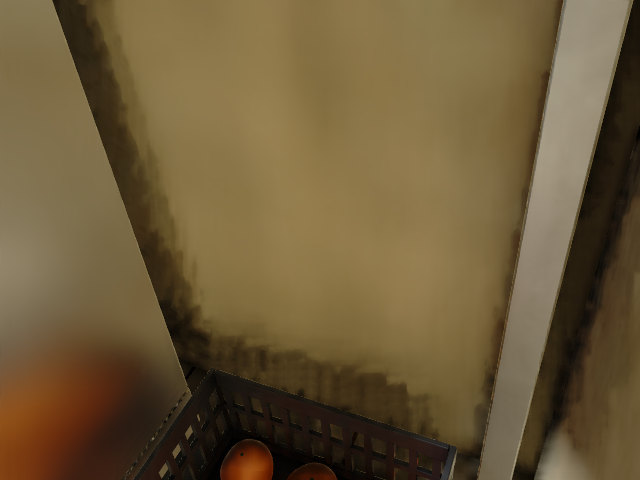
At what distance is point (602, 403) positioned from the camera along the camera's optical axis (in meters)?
0.349

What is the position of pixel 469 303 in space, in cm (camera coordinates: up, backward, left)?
(-7.0, -64.4, -16.6)

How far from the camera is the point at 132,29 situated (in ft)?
1.969

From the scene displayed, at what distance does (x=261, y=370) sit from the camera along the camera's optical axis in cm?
90.4

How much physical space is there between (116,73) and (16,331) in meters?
0.300

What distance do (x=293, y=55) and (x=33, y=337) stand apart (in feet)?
1.166

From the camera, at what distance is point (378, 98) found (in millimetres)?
535

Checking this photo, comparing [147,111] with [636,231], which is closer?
[636,231]

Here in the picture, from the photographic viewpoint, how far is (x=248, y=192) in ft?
2.221

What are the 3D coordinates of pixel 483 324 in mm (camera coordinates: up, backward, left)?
(-95, -655, -184)

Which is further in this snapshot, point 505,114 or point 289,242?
point 289,242

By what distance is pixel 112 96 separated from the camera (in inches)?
26.41

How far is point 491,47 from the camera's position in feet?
1.529

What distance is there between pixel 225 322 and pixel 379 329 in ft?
0.827

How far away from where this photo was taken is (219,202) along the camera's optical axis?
2.322ft

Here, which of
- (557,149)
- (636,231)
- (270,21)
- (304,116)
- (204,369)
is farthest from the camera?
(204,369)

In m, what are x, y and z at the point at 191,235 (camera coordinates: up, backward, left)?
(0.006, -0.769, 0.170)

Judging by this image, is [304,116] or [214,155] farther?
[214,155]

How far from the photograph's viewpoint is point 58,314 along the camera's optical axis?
22.03 inches

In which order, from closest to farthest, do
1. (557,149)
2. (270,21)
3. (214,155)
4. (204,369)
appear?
1. (557,149)
2. (270,21)
3. (214,155)
4. (204,369)

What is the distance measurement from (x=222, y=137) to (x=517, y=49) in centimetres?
32.3

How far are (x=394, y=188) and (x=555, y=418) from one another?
0.323 meters

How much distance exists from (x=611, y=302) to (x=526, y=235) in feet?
0.329
